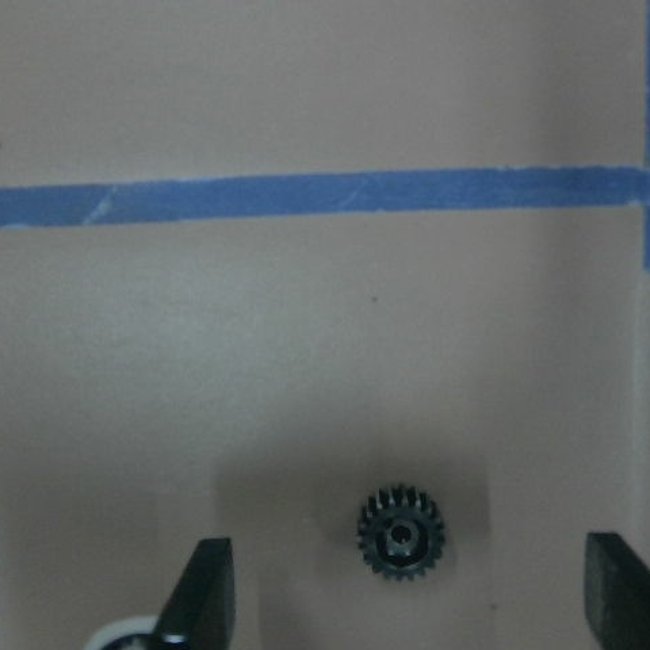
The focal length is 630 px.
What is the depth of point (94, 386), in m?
0.160
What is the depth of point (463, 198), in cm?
15.6
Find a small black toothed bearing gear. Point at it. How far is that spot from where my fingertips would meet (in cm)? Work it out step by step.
Where the fingertips would meet: pixel (405, 552), depth: about 16.0 cm
Small black toothed bearing gear: pixel (400, 528), depth: about 16.0 cm
Ahead = object depth - fingertip depth = 16.0 - 16.0 = 0.0 cm
Right of the fingertips: about -0.1 cm
Down from the fingertips: about -0.6 cm
Distance = sqrt(ahead^2 + right^2 + down^2) = sqrt(0.0^2 + (-0.1)^2 + (-0.6)^2) = 0.6 cm
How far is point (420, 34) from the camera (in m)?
0.151
